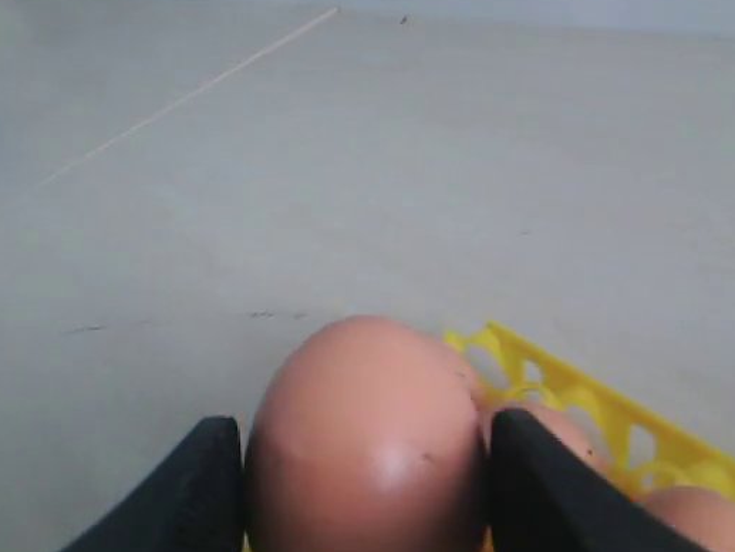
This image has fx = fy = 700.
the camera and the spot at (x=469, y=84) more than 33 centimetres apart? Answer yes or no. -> Yes.
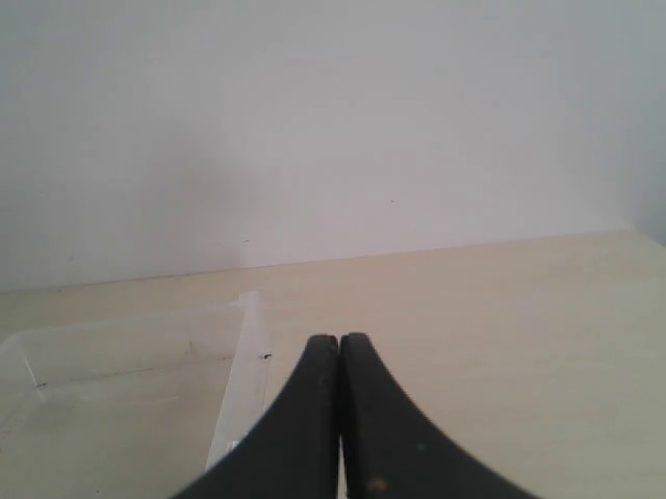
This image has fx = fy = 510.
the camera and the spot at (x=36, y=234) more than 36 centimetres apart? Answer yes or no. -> Yes.
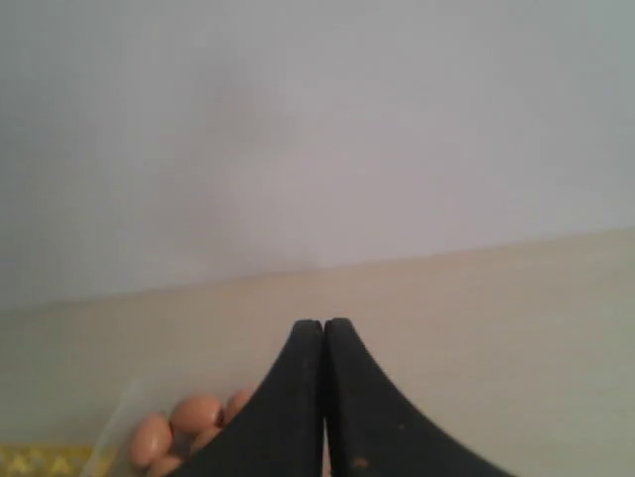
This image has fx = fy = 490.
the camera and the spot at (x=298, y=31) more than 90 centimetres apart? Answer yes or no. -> No.
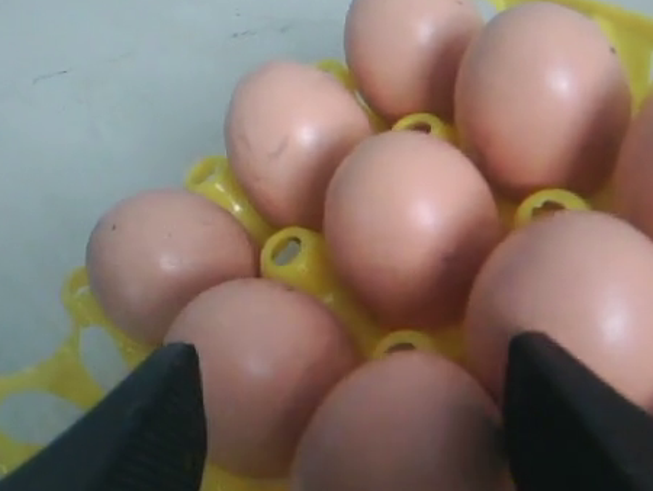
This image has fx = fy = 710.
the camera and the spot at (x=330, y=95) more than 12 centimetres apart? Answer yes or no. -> Yes.
